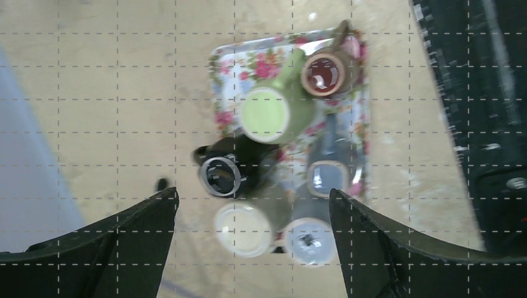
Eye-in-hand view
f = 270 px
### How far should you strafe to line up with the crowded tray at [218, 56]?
Measured sideways from the fingers, the position of the crowded tray at [218, 56] is 6.3 cm left.

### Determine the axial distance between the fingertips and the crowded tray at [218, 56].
Depth-wise, along the approach, the crowded tray at [218, 56] lies in front of the fingers by 27.7 cm.

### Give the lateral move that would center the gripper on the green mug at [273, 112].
The arm's lateral step to align the jaws with the green mug at [273, 112] is 1.5 cm right.

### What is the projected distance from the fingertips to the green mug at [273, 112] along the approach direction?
The green mug at [273, 112] lies ahead of the gripper tips, along the gripper axis, by 13.2 cm.

